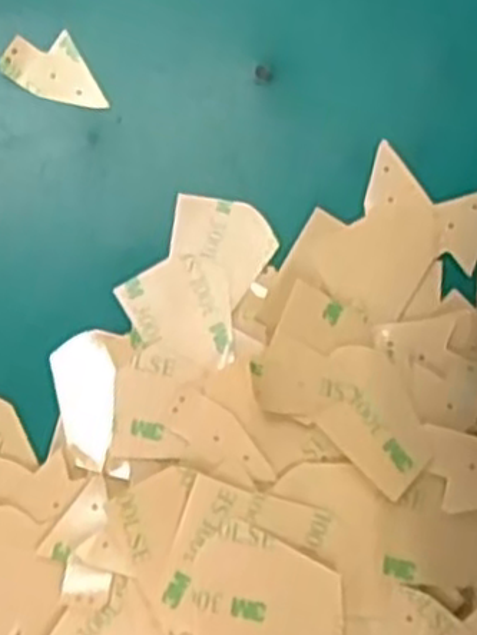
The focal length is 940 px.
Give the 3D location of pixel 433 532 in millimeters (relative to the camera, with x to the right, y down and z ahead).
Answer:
(40, 44, 204)

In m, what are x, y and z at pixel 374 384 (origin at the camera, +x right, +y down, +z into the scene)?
(0.029, 0.014, 0.207)

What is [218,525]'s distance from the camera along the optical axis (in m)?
0.199

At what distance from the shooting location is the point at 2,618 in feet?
0.654

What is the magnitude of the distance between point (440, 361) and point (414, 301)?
1.5 cm

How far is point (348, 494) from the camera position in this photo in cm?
20.2

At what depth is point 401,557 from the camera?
20.1cm

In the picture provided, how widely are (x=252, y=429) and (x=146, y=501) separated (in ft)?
0.088

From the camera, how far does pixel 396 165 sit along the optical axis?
0.220 metres

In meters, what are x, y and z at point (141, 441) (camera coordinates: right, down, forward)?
(-0.021, 0.026, 0.203)

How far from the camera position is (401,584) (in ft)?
0.654

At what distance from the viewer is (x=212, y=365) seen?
0.208 metres

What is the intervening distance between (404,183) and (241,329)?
0.169 ft

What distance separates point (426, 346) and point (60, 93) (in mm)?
102

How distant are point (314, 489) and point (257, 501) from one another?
0.012 metres

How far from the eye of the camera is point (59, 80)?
214 mm

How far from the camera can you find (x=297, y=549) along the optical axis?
19.8 cm
